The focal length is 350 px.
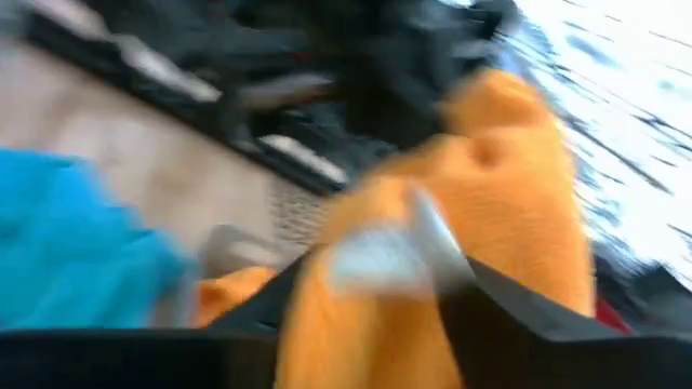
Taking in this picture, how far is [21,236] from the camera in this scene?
0.792 feet

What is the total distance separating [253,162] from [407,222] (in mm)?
572

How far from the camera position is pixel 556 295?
0.330 feet

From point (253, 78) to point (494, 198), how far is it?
0.125 metres

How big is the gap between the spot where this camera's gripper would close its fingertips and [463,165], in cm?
4.2

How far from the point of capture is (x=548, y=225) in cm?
11.0

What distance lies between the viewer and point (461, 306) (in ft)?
0.282

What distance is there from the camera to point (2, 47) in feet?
1.162

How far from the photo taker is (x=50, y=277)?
0.231m

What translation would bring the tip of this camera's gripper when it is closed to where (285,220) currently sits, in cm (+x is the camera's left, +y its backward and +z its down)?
(11.4, -47.0, 2.3)

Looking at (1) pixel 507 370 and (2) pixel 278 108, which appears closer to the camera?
(1) pixel 507 370

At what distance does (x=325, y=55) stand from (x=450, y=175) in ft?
0.330

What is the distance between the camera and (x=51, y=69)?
42.4 cm

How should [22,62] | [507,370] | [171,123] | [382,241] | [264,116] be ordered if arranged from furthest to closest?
[171,123]
[22,62]
[264,116]
[382,241]
[507,370]

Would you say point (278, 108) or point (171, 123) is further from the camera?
point (171, 123)

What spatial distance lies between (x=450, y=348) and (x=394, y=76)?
5.30 inches

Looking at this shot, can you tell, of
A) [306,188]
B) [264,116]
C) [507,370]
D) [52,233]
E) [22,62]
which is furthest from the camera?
[306,188]

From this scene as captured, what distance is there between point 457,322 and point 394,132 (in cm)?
12.7

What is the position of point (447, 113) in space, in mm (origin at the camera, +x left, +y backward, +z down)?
(-48, -171, -40)

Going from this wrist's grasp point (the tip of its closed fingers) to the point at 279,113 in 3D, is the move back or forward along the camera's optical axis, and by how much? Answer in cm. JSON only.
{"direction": "forward", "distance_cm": 7.7}

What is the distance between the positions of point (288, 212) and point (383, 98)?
0.439m

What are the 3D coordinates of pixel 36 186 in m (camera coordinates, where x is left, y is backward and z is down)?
(0.240, -0.265, -0.007)

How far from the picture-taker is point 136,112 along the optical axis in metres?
0.488

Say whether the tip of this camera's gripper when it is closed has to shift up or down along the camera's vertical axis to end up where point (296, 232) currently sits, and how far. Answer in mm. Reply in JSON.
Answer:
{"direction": "down", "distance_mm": 43}

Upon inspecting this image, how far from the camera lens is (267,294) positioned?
7.0 cm

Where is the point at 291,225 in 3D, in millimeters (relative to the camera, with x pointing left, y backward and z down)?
(95, -582, 49)
